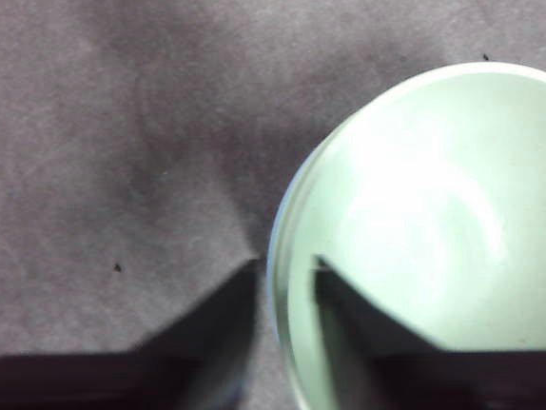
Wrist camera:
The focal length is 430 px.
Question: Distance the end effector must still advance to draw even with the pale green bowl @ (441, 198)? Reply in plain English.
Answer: Measured along the approach axis, the fingertips are short of the pale green bowl @ (441, 198) by 7.7 cm.

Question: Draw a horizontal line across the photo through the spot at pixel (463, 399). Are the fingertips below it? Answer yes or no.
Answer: No.

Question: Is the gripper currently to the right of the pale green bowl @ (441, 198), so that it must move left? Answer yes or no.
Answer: no

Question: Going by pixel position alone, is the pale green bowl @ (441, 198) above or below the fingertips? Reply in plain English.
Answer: The pale green bowl @ (441, 198) appears above the fingertips in the shot.

